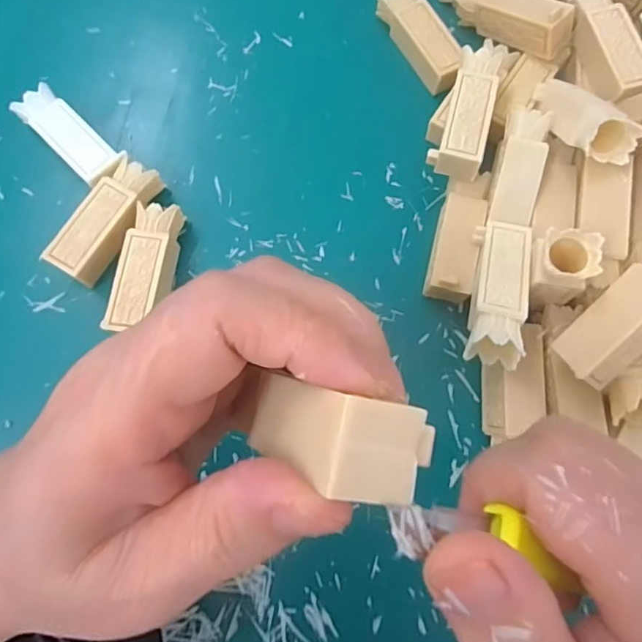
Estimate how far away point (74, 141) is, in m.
0.256
